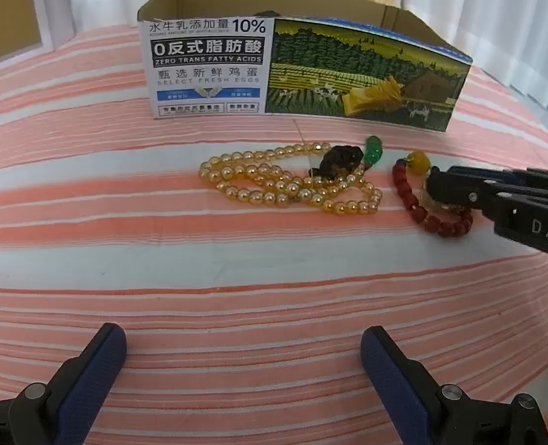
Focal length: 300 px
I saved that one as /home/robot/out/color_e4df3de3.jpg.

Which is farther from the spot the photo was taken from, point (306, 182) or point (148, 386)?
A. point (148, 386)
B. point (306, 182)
B.
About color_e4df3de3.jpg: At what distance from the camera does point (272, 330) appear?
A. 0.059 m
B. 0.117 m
B.
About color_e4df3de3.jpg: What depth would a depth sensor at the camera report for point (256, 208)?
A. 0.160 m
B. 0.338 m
A.
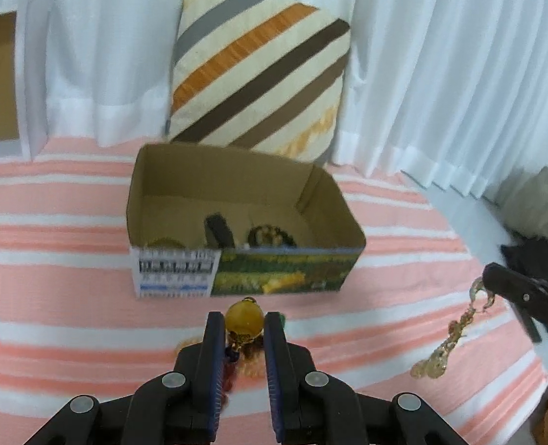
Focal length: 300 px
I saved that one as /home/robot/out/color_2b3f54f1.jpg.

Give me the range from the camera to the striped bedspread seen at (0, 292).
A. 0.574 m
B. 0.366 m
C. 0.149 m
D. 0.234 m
D.
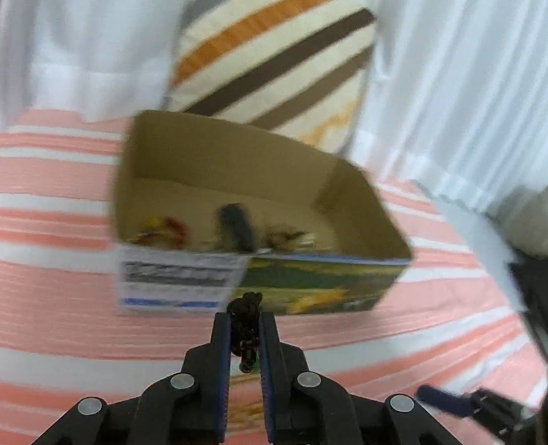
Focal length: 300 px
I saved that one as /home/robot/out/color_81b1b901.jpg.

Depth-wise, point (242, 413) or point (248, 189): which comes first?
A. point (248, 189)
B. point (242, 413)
B.
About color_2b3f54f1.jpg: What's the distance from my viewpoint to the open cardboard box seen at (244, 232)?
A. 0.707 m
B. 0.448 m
B.
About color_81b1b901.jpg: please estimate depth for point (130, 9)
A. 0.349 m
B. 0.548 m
A.
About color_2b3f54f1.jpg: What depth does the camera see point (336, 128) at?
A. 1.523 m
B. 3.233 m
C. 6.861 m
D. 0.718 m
D.
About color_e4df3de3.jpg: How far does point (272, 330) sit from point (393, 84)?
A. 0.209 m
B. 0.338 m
A.
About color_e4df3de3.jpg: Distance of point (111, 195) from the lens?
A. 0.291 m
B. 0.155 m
B.
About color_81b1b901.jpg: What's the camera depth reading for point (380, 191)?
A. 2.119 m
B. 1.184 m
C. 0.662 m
C.
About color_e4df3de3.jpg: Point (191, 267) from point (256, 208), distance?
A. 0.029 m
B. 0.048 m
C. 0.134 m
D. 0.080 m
B.
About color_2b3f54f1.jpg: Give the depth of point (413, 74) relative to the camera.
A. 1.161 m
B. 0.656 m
B.
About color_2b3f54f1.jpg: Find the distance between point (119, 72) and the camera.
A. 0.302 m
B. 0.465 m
B.
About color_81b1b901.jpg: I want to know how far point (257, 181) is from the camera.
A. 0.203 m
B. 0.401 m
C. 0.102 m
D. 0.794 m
B.
